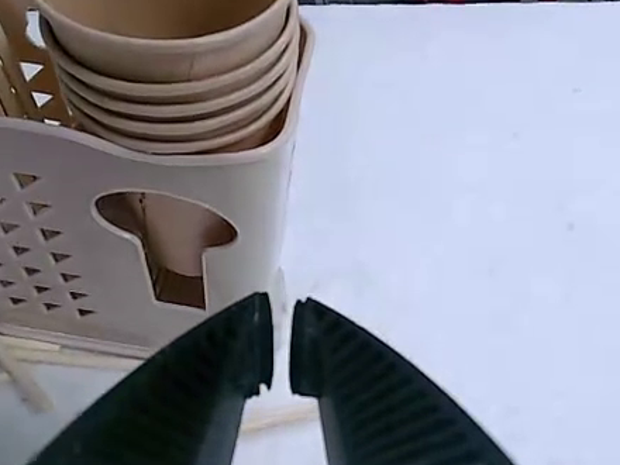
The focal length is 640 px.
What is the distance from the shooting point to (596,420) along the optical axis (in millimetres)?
309

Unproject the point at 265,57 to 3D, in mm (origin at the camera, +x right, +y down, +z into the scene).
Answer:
(-12, -48, 175)

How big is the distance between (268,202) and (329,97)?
229 mm

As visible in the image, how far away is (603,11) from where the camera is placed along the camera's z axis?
50.2cm

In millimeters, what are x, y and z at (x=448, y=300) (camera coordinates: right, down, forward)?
(73, 36, 341)

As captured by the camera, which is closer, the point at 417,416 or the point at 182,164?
the point at 417,416

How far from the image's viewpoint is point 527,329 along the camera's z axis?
0.334 m

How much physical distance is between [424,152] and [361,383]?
30.7 centimetres

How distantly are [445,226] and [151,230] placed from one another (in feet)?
0.633

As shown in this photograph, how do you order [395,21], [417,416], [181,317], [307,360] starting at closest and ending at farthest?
[417,416] < [307,360] < [181,317] < [395,21]

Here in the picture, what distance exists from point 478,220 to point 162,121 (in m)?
0.239

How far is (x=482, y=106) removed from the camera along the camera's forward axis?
431mm

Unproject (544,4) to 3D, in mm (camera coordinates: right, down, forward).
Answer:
(182, -176, 502)

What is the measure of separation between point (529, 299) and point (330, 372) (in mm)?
254

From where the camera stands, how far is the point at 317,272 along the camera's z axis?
0.346m

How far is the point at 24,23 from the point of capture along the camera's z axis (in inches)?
9.26

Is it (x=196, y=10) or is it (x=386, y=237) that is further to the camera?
(x=386, y=237)

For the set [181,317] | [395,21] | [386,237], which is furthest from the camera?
[395,21]

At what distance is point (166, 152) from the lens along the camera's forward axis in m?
0.190

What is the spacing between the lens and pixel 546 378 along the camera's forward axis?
319mm

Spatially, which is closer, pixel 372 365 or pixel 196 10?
pixel 372 365

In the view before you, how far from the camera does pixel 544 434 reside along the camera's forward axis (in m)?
0.303

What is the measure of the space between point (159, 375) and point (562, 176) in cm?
34.4
